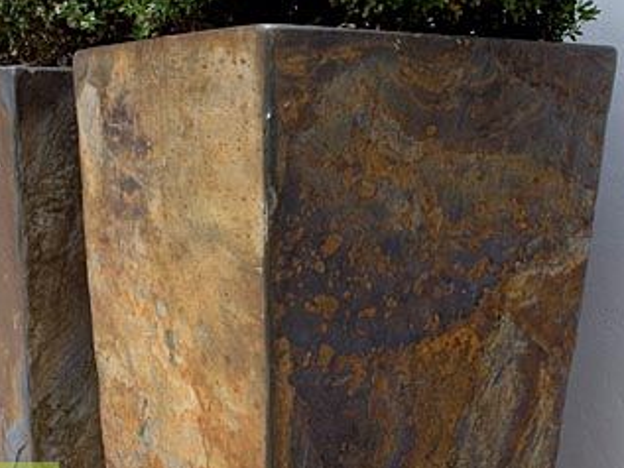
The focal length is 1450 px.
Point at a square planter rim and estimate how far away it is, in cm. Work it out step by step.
Pixel: (349, 32)
Edge pixels: (81, 48), (613, 48)
Size in the image = 613 − 81 = 532 px
Real size ≈ 50.0 cm
Distance from the camera = focal length × real size / size in the image = 1450 × 50.0 / 532 = 136.3 cm
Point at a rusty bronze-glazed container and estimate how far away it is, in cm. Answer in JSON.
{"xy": [329, 419], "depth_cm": 138.5}
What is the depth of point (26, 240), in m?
1.84
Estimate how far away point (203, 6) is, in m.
1.49
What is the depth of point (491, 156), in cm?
142.6
